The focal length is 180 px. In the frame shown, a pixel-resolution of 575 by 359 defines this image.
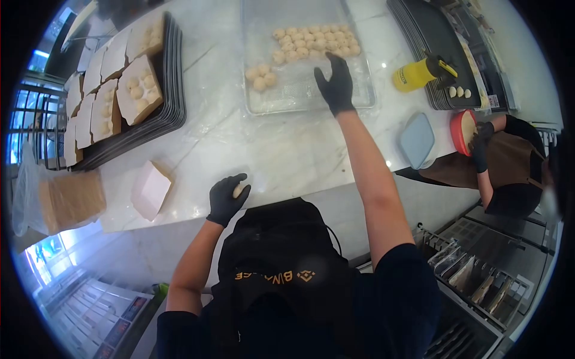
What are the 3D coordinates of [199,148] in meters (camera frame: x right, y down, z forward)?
(-0.266, -0.083, 0.500)

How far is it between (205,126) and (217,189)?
195 millimetres

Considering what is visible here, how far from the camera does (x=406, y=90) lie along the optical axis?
20.35 inches

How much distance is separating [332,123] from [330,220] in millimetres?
1006

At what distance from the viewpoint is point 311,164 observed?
54.4cm

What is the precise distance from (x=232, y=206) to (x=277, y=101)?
12.23 inches

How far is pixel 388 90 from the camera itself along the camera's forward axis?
500 millimetres

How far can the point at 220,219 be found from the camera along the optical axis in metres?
0.448

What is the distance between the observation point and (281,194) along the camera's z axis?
55.7 cm

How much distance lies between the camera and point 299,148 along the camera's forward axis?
1.750 feet

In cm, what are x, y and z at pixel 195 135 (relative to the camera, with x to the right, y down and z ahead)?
(-27.6, -12.0, 48.6)

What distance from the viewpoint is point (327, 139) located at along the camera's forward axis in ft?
1.751

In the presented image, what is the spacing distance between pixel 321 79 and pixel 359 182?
257 millimetres

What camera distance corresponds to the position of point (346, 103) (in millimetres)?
394

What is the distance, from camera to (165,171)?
0.498 meters

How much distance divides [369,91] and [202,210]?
2.159 ft

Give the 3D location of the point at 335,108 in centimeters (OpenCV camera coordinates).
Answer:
(11.0, -15.7, 39.9)

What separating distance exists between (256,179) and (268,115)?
0.626 ft
